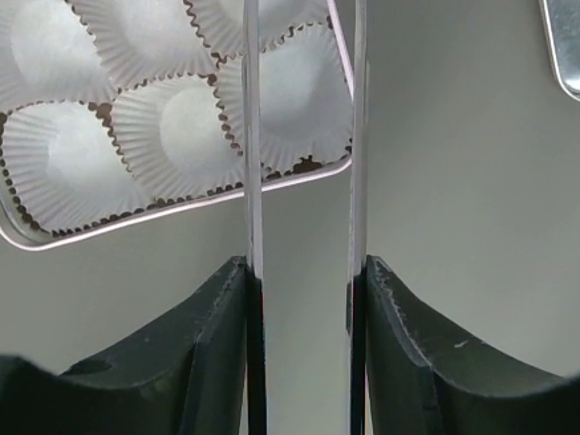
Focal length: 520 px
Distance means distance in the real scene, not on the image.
The direct distance between the point at (470, 397) and the point at (77, 340) works out to 33.4 cm.
The direct distance between the point at (106, 394) and the point at (114, 312) works out to 30.2 cm.
The direct distance between the point at (166, 169) and the point at (451, 81) works out to 15.3 cm.
